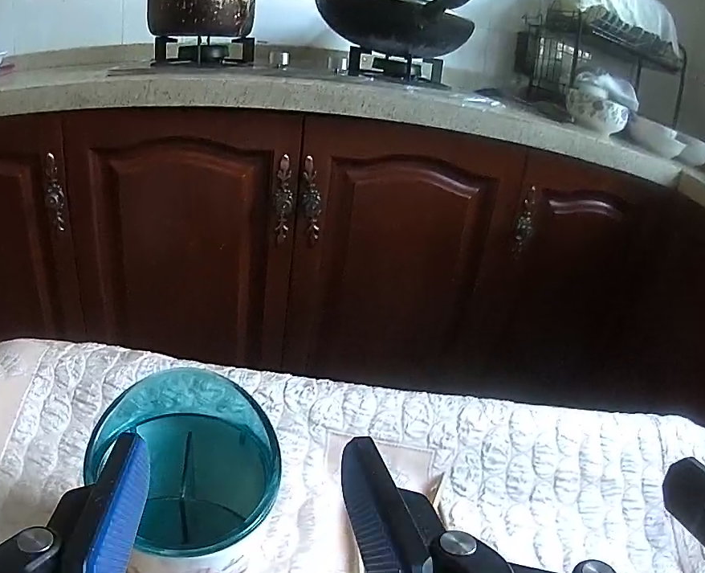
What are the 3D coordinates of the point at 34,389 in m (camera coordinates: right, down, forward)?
(-0.299, 0.095, 0.392)

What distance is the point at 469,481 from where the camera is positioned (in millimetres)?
429

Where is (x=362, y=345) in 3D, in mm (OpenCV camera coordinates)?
(21, 117, 980)

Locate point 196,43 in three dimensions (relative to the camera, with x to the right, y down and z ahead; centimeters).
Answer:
(-29.7, -51.2, 90.5)

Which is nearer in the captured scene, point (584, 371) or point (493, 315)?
point (493, 315)

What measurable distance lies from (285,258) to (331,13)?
51.5 cm

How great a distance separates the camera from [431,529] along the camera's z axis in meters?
0.087

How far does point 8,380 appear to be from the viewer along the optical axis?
15.40 inches

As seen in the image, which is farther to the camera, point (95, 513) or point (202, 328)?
point (202, 328)

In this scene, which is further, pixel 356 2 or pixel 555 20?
pixel 555 20

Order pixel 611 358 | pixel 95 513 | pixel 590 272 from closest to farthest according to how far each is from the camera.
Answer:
pixel 95 513 < pixel 590 272 < pixel 611 358

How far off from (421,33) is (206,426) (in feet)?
2.697

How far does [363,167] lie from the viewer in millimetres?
809

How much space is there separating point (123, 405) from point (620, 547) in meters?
0.468

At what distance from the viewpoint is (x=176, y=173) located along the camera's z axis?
763 millimetres

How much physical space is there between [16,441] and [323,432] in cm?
28.5

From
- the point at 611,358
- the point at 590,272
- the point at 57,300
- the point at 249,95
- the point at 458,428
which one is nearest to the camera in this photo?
the point at 458,428

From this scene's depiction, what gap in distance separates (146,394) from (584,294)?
952 mm

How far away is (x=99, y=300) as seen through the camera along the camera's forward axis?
84.8 cm

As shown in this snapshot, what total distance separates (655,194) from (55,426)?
3.650 feet

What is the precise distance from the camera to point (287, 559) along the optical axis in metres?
0.341

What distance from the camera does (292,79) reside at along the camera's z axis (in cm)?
72.0

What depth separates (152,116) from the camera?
27.91 inches
